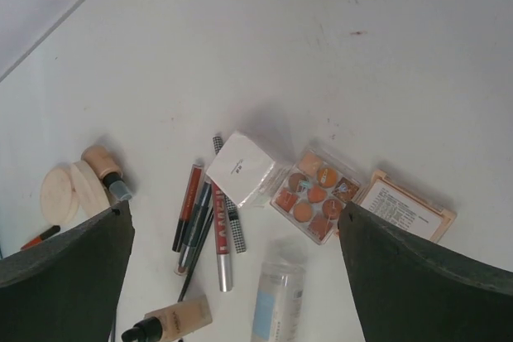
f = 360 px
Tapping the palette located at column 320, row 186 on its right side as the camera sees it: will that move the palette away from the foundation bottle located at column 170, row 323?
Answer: no
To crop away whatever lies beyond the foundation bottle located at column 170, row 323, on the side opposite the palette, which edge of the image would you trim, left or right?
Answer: left
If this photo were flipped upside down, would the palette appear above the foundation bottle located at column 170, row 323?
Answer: no
